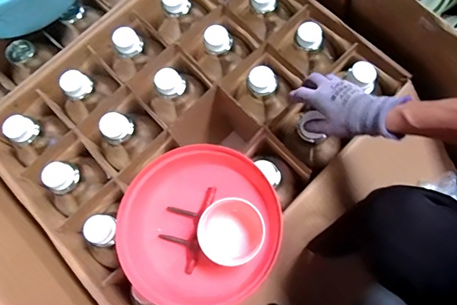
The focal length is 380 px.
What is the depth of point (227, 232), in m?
0.51
